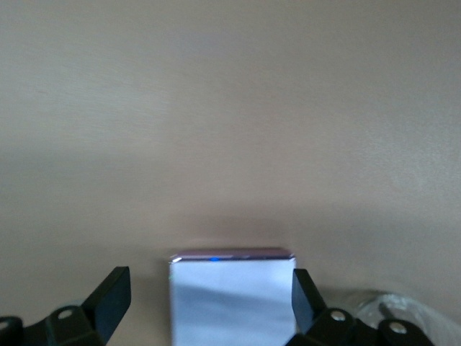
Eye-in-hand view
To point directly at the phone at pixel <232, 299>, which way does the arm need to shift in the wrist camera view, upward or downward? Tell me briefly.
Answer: Down, as the camera sees it.
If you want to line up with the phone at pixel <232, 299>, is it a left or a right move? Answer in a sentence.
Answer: I'd say right.
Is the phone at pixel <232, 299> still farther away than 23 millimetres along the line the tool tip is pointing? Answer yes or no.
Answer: no
